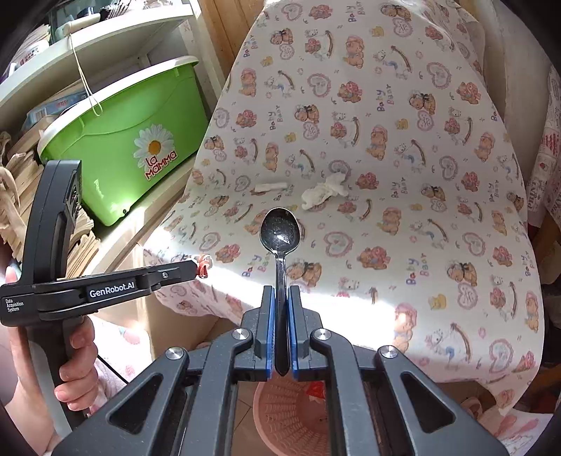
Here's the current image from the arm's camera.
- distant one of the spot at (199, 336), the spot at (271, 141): the spot at (199, 336)
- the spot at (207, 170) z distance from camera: 15 inches
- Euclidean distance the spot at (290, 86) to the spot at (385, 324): 13 inches
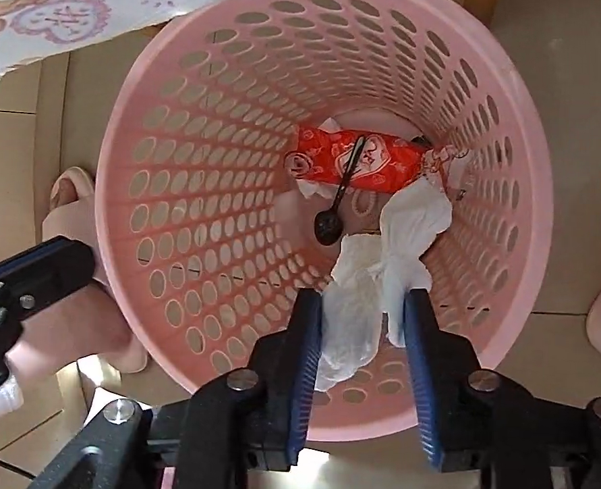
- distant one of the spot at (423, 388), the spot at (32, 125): the spot at (32, 125)
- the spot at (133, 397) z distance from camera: 22 inches
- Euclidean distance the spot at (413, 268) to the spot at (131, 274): 7 inches
